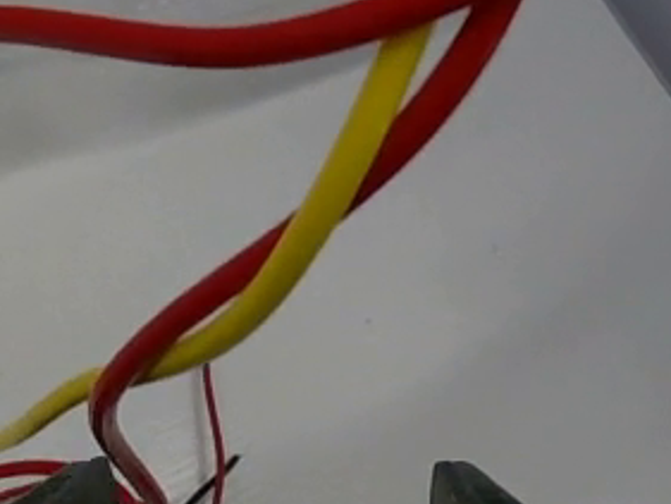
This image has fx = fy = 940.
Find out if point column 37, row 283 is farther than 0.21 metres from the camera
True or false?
True.
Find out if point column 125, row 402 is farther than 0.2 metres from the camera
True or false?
True.
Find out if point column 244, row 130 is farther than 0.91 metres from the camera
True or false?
False.
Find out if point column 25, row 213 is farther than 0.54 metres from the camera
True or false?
False.
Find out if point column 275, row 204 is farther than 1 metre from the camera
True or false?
False.
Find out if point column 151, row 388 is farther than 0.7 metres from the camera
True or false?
False.
